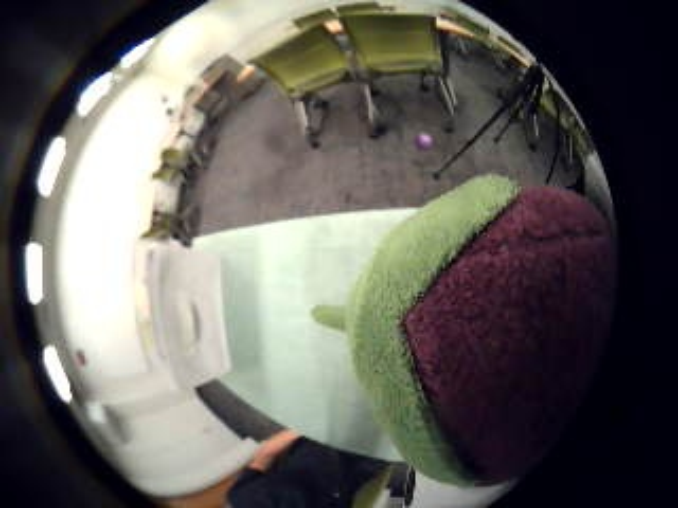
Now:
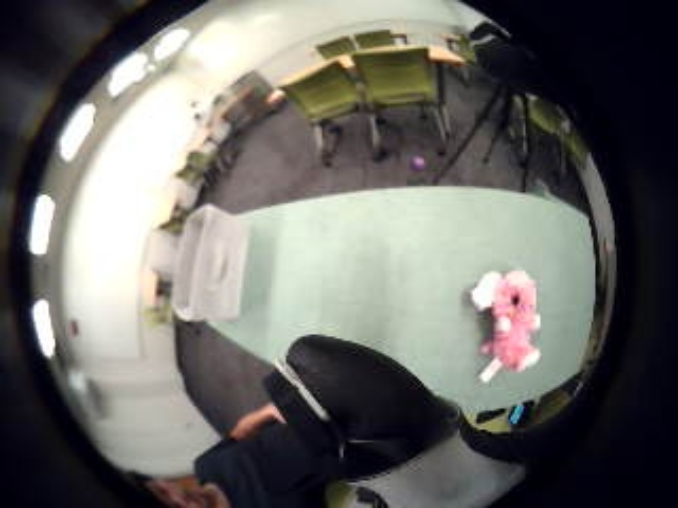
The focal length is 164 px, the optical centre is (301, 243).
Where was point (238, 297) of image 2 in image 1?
[225, 350]
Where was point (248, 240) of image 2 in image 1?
[222, 275]
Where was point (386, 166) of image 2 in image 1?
[386, 143]
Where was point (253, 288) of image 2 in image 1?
[240, 344]
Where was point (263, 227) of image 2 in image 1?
[237, 260]
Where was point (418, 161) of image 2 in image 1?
[424, 139]
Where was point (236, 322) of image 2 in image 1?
[231, 376]
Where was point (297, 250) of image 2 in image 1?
[290, 309]
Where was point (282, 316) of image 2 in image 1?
[282, 384]
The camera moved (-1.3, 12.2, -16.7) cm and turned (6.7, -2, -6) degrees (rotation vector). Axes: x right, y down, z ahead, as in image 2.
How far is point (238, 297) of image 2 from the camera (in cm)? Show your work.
Match in image 1: (225, 350)
Lens distortion: too large to triangulate
Estimated depth ≈ 49.3 cm
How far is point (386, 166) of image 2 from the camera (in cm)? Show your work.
Match in image 1: (386, 143)
Lens distortion: too large to triangulate
Estimated depth ≈ 108.5 cm
